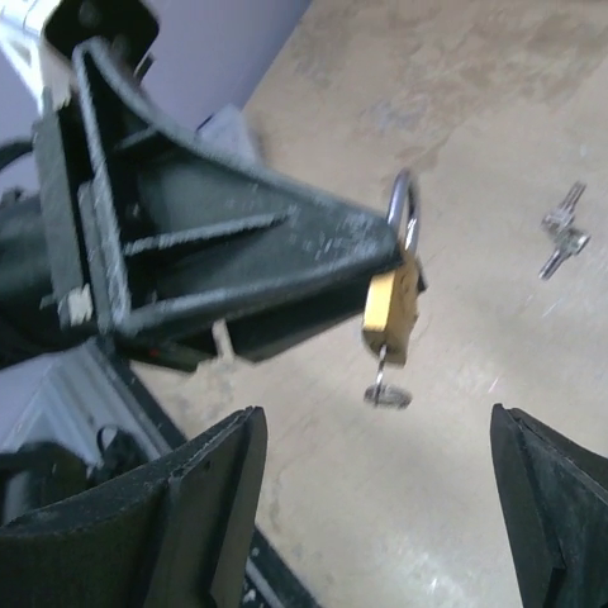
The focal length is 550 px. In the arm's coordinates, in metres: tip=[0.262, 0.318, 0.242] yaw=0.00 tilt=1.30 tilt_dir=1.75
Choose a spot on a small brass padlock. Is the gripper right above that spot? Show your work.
Small brass padlock: pixel (389, 319)
Where the gripper would land: (585, 492)
Gap right in the image ≈ 0.001 m
Gap up in the image ≈ 0.028 m
Image right, in the arm's axes = (cos(yaw), sin(yaw)) = (cos(0.00), sin(0.00)) = (1.000, 0.000)
Image up, in the arm's axes = (-sin(yaw), cos(yaw)) = (0.000, 1.000)
Move = gap right * image right + gap up * image up = 0.001 * (1.000, 0.000) + 0.028 * (0.000, 1.000) = (0.001, 0.028) m
Goal = tip + move = (0.262, 0.318) + (0.001, 0.028) = (0.263, 0.346) m
Length of the move = sqrt(0.001^2 + 0.028^2) = 0.028 m
Lined up (within 0.02 m)? 0.028 >= 0.02, so no
